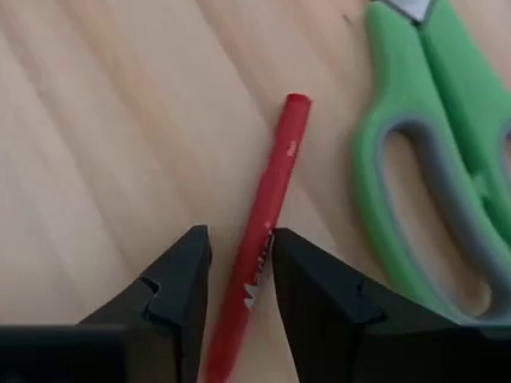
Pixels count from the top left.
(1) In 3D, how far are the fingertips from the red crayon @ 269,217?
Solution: Right now, the red crayon @ 269,217 is 1.1 centimeters from the gripper tips.
